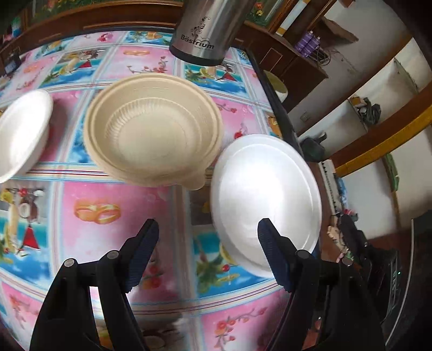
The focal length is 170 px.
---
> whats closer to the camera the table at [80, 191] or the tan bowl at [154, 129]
the table
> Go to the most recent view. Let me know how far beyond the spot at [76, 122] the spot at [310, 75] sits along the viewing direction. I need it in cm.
77.9 cm
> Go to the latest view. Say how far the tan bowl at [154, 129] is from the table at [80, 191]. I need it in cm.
11.3 cm
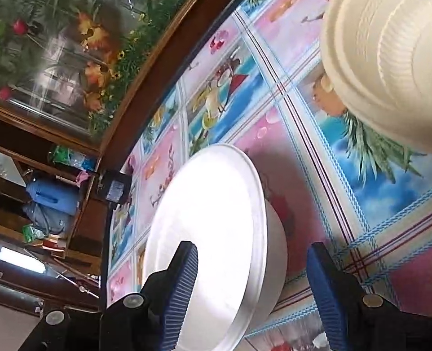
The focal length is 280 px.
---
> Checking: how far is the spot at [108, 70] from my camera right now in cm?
110.1 cm
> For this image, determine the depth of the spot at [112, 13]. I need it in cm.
93.4 cm
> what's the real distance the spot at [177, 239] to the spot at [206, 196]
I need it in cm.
4.0 cm
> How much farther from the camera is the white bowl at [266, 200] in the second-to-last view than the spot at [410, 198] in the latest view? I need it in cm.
10.1 cm
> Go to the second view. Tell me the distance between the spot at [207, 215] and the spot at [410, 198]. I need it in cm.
12.5 cm
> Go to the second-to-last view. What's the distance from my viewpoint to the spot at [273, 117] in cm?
28.4 cm
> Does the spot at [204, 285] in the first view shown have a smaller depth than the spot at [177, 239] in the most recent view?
yes
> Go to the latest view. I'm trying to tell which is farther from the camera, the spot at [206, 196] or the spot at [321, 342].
the spot at [206, 196]
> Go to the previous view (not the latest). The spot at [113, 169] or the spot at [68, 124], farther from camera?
the spot at [68, 124]
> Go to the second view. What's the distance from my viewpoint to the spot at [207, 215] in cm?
18.3 cm
